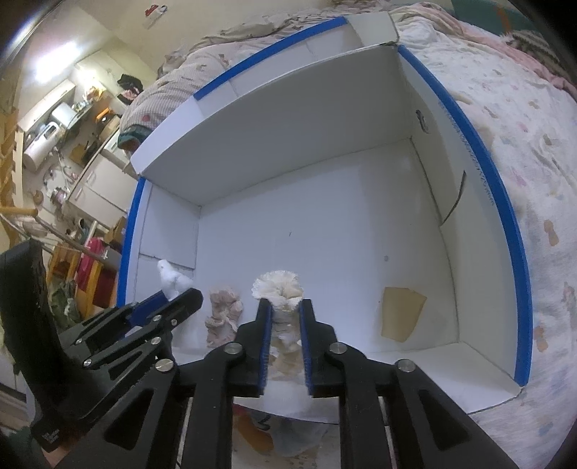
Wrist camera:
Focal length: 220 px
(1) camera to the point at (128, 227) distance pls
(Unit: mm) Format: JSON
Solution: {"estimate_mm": 225}
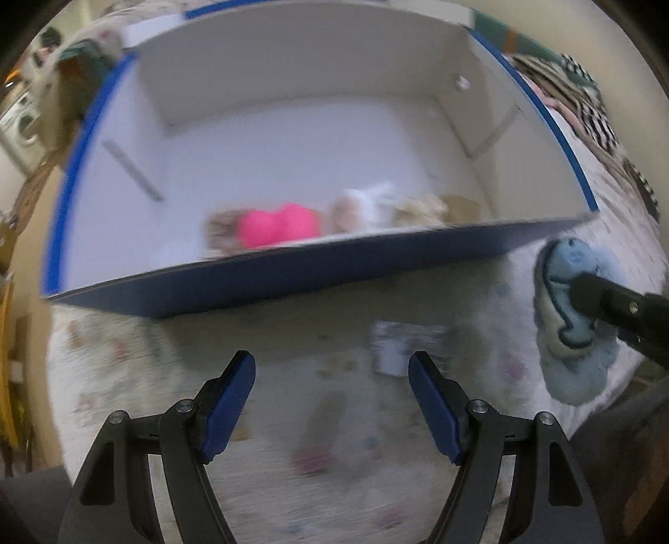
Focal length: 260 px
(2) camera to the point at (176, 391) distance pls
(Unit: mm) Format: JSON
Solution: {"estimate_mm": 148}
